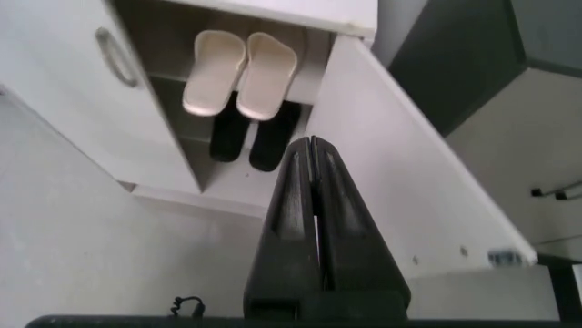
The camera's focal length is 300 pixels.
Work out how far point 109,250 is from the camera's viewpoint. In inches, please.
40.0 inches
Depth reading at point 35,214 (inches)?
40.0 inches
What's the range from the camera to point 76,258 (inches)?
39.1 inches
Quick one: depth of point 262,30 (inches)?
21.9 inches
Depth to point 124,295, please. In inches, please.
38.2 inches
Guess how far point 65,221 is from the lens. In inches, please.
40.1 inches
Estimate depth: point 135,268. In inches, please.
39.6 inches
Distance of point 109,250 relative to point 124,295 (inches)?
6.4 inches
